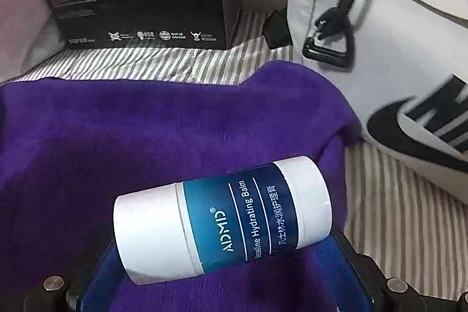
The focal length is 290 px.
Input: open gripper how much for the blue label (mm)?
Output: 35 millimeters.
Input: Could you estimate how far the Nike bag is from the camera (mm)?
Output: 118 millimeters.
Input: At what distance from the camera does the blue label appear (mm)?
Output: 90 millimeters.
